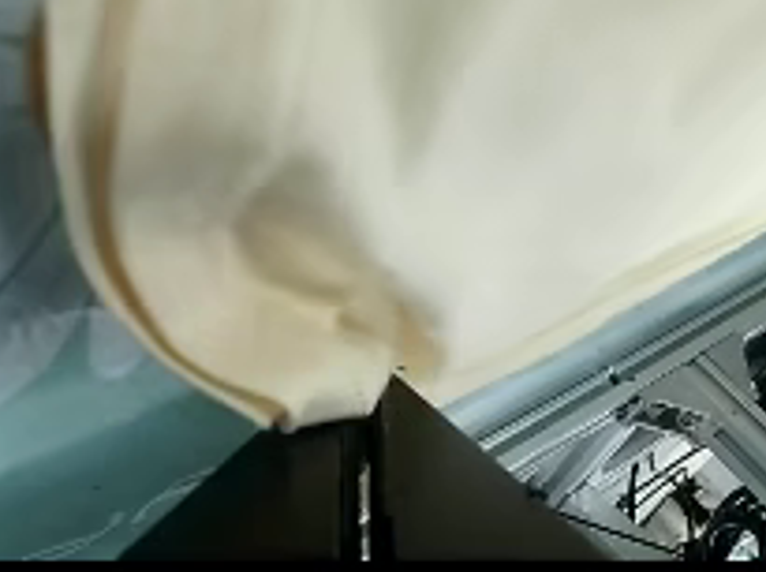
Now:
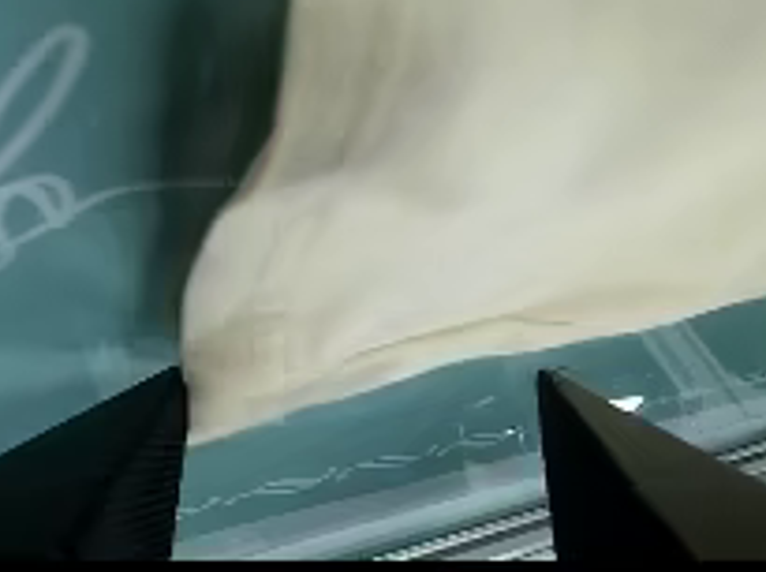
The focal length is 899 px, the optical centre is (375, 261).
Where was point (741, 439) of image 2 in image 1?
[618, 348]
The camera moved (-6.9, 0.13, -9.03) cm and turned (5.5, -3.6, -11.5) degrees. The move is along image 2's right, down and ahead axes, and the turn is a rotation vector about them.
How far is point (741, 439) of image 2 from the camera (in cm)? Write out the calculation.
Match in image 1: (618, 348)
Lens distortion: small
Without the rotation = (618, 348) rotated by (-5.5, 3.6, 11.5) degrees = (652, 493)
Parallax in x = 652 − 741 = -89 px
Pixels from centre = 652 − 375 = 277 px
Depth = (focal length × move right − pixels from centre × move ahead) ÷ parallax = (899 × (-6.9) − 277 × (-9.03)) ÷ (-89) = (-6203.1 − (-2501.31)) ÷ (-89) = -3701.79 ÷ (-89) = 41.6 cm
